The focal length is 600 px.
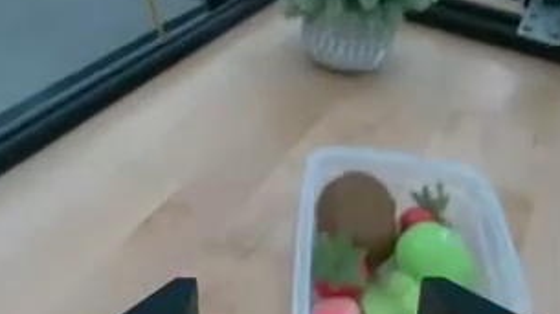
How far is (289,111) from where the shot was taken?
1.768 ft

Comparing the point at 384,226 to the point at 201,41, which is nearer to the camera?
the point at 384,226

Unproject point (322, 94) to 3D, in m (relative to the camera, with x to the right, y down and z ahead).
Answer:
(0.040, -0.058, 0.571)

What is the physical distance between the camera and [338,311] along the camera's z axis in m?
0.31

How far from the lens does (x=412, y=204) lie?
40.3 centimetres

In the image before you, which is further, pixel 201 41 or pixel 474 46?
pixel 474 46

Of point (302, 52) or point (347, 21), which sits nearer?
point (347, 21)

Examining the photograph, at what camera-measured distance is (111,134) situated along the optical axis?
479 mm

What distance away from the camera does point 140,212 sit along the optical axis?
1.334ft

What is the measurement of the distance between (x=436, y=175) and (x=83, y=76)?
1983 millimetres

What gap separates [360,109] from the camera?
55.6cm

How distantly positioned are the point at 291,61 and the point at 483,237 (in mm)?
318

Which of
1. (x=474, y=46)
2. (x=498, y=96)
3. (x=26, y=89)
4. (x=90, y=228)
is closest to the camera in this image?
(x=90, y=228)

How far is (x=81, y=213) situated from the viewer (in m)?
0.40

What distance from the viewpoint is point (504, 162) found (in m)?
0.51

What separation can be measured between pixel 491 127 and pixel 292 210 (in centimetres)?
23.4

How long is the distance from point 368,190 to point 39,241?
212 mm

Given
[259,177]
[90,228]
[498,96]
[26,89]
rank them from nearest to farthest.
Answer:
[90,228], [259,177], [498,96], [26,89]

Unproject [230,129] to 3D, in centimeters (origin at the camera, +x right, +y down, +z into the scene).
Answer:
(-4.2, -2.2, 50.3)

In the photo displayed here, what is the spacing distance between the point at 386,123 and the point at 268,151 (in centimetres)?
12.0

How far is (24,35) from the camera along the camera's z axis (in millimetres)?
2382

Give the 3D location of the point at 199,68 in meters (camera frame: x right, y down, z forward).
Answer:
(-0.079, -0.085, 0.587)

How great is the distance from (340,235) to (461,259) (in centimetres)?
7.0
